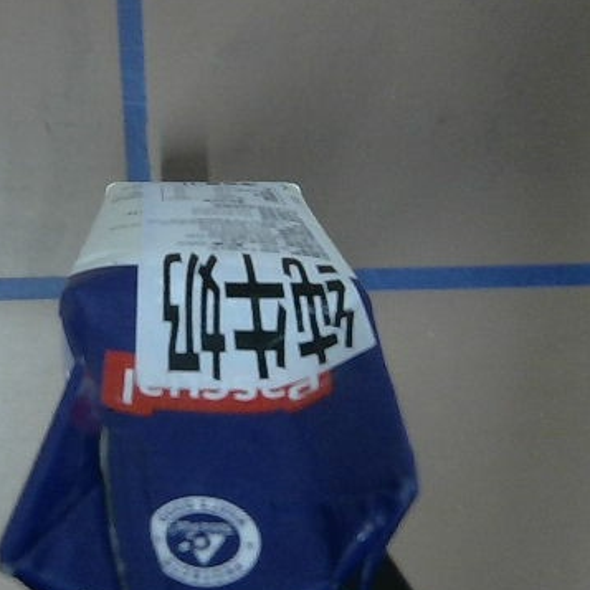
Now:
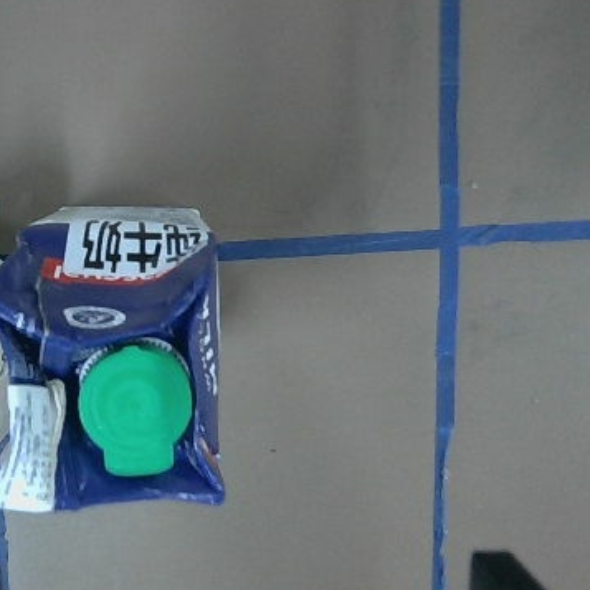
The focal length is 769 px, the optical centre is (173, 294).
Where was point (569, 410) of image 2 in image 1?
hidden
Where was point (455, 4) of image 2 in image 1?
[141, 4]
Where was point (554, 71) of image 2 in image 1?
[268, 91]
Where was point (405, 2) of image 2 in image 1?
[79, 1]
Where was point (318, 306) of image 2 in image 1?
[0, 357]
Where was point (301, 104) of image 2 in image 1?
out of view
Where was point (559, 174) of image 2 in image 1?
hidden
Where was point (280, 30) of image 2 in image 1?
out of view
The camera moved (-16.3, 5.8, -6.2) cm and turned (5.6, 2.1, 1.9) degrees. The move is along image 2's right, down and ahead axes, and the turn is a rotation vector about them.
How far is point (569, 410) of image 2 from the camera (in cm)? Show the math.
Match in image 1: hidden, so can't triangulate
Estimated depth: about 41.1 cm
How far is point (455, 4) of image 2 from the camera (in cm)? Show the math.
Match in image 1: (141, 4)
Lens distortion: small
With the camera's turn undone = (141, 4) rotated by (-5.6, -2.1, -1.9) degrees = (106, 88)
Disparity in x = 106 - 455 = -349 px
Pixels from centre = 106 - 173 = -67 px
Depth = (focal length * move right - pixels from centre * move ahead) / disparity = (769 * (-16.3) - (-67) * (-6.2)) / (-349) = (-12534.7 - 415.4) / (-349) = -12950.1 / (-349) = 37.1 cm
